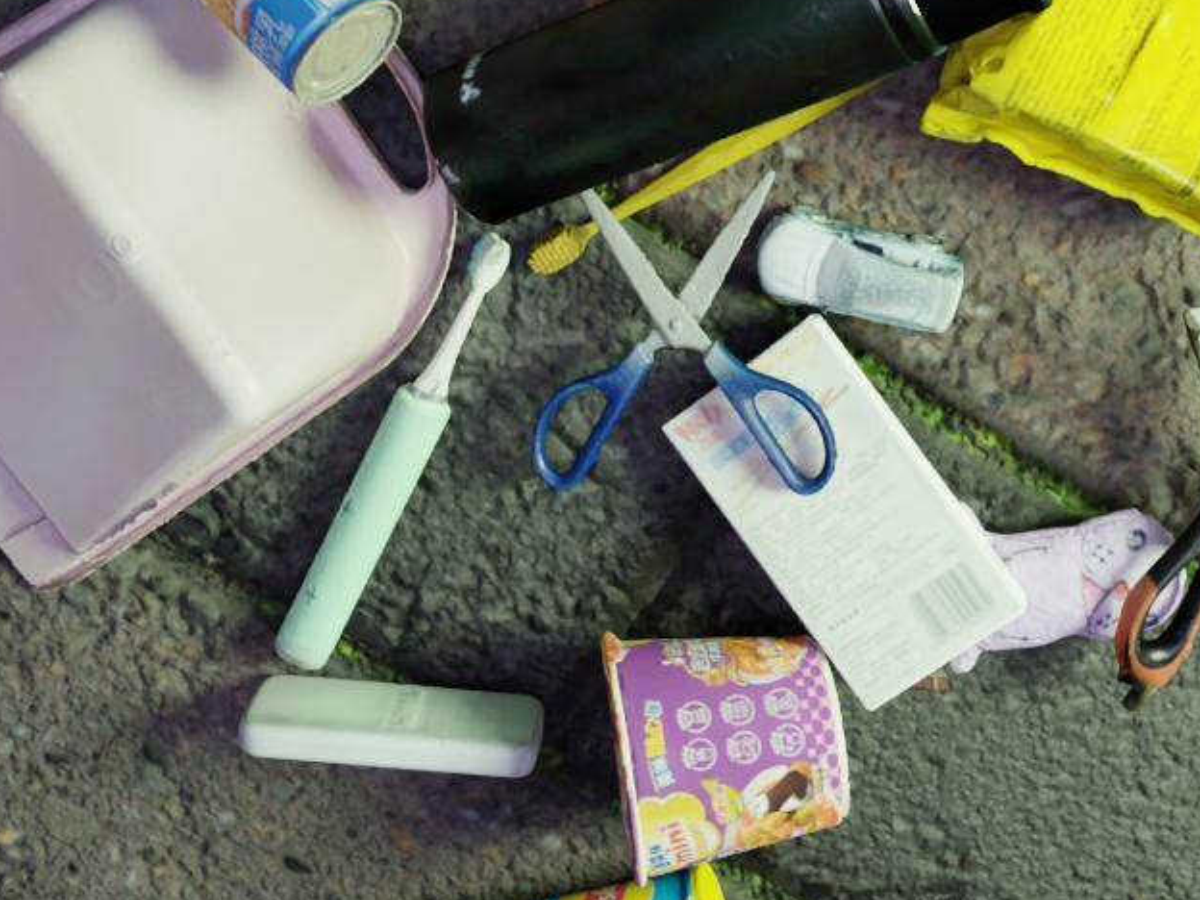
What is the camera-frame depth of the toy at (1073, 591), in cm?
79.2
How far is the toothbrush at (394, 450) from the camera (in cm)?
78.8
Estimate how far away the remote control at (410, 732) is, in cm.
81.2
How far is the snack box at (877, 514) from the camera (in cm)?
77.1
